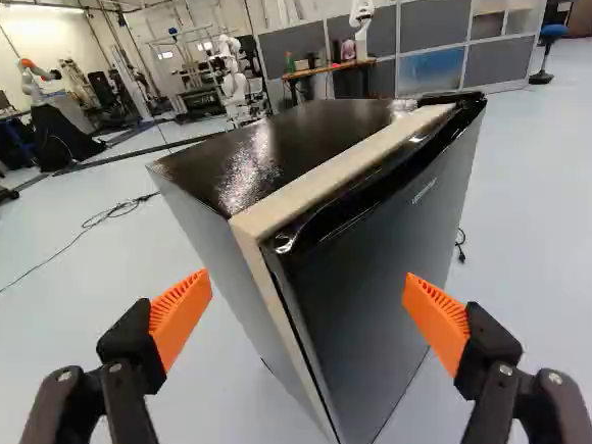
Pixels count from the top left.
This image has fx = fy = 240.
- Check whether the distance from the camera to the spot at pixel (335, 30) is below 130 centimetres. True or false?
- False.
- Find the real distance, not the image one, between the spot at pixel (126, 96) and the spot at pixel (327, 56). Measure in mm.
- 6258 millimetres
